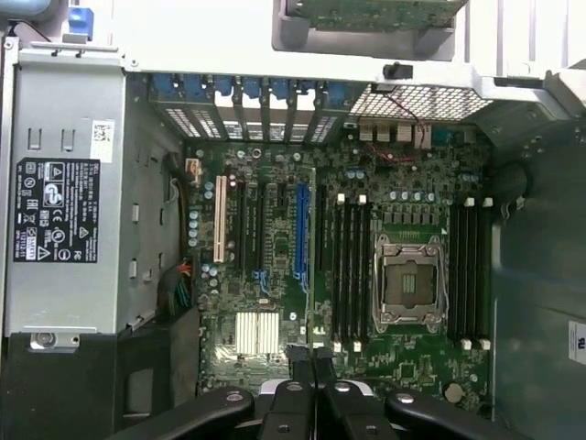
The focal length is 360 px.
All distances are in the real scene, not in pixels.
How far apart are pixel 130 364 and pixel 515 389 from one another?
34.3cm

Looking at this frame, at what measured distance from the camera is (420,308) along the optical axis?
37.6 centimetres

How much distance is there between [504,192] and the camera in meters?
0.365

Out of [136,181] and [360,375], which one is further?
[360,375]

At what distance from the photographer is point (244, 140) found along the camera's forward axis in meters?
0.372

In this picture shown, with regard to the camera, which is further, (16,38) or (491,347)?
(491,347)

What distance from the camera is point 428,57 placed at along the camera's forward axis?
1.331 feet

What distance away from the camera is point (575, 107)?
0.811ft

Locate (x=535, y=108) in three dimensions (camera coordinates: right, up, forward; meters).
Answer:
(0.179, 0.085, 0.263)

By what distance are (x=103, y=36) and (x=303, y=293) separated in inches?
13.77

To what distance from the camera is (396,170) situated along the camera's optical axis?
382 mm

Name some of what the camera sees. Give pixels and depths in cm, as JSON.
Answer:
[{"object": "CPU socket", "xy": [408, 280], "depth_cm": 37.7}]

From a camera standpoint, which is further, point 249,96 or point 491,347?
point 491,347

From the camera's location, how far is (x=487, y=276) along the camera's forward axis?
38.5 centimetres

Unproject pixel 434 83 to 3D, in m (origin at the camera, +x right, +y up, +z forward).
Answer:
(0.092, 0.091, 0.233)

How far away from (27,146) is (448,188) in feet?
1.213

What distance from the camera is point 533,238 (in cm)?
32.3

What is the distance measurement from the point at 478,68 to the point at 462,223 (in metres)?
0.184
